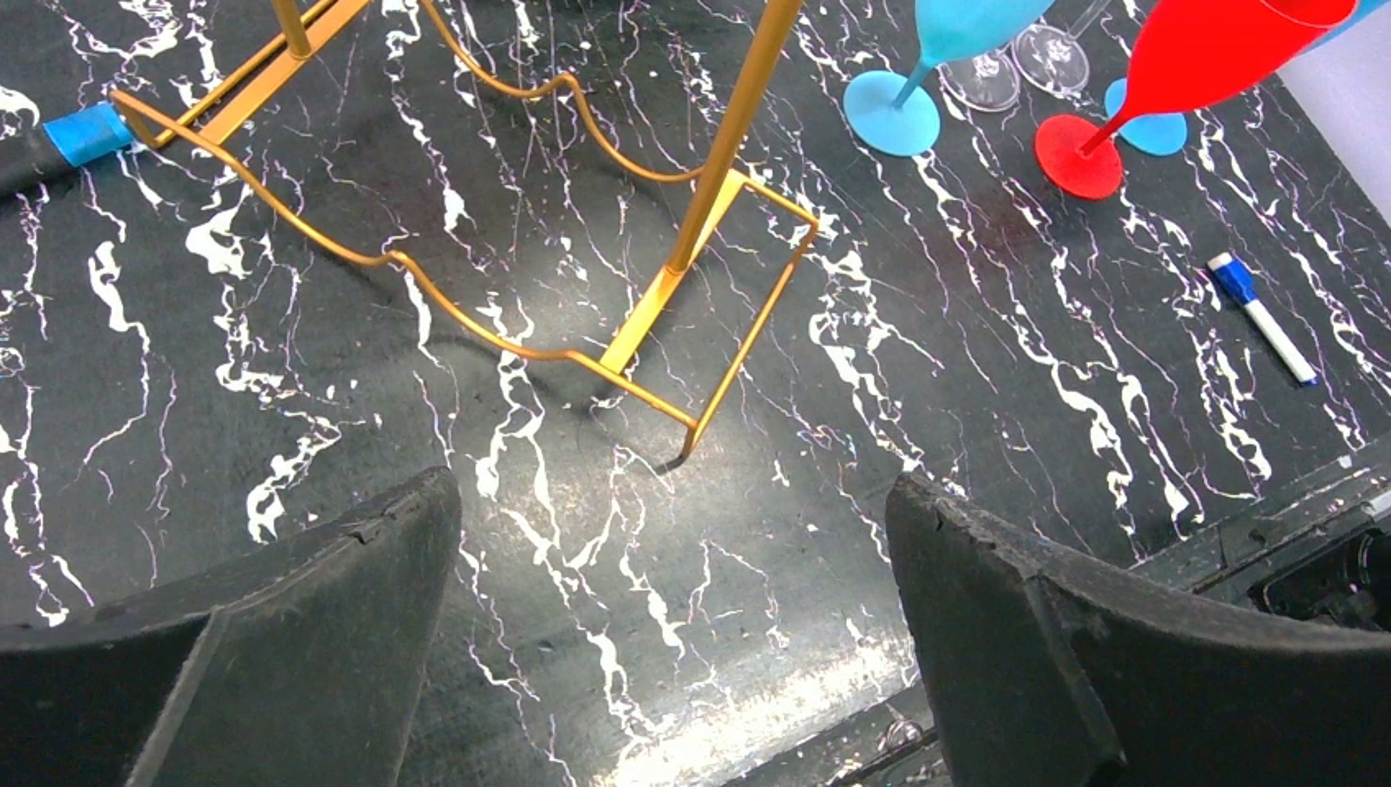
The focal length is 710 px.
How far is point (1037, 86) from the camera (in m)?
0.55
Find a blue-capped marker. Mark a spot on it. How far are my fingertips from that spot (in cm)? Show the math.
Where the fingertips would meet: at (671, 485), depth ≈ 14.9 cm
Blue-capped marker: at (1229, 269), depth ≈ 51.6 cm
Forward = object depth - fingertip depth = 51.6 - 14.9 = 36.7 cm
Right of the fingertips ≈ 40.5 cm
Down from the fingertips ≈ -11.4 cm
Total distance = √(forward² + right² + down²) = √(36.7² + 40.5² + (-11.4)²) = 55.8 cm
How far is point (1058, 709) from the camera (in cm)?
8.2
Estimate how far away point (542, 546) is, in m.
0.36
